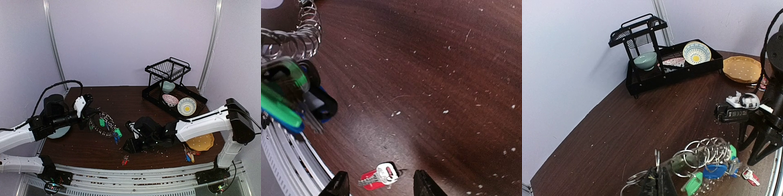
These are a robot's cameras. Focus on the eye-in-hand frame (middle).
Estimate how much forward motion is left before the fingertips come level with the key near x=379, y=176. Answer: approximately 4.8 cm
